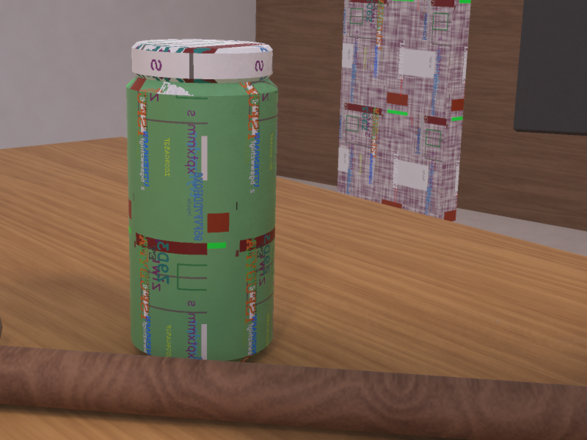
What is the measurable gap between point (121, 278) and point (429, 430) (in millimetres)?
264

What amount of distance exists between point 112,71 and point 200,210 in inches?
122.44

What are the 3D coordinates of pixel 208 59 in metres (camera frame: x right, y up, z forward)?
(-0.037, 0.069, 0.410)

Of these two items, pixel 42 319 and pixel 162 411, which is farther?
pixel 42 319

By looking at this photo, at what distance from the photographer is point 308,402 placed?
14.92 inches

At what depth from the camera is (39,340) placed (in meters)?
0.479

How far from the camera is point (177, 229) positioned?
427mm

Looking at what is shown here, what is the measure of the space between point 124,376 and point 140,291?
6.6 cm

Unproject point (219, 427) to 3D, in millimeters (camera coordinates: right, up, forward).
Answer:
(-31, -86, 392)

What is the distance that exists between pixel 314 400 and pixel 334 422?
12 millimetres

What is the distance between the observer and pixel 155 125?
0.419m

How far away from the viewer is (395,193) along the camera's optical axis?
201.5 cm

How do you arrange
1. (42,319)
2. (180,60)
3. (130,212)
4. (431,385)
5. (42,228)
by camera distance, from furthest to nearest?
1. (42,228)
2. (42,319)
3. (130,212)
4. (180,60)
5. (431,385)

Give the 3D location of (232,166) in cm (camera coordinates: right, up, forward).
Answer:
(-2.7, 2.4, 42.2)

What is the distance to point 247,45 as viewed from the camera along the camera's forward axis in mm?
433

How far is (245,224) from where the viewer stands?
43.3 centimetres

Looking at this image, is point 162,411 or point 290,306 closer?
point 162,411

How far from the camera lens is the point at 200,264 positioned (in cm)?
43.0

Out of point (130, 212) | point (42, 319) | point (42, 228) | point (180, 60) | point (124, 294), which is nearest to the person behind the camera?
point (180, 60)

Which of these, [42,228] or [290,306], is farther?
[42,228]

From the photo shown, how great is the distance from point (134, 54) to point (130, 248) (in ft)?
0.301

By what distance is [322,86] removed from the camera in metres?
3.862

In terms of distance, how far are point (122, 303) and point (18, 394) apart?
0.477 ft
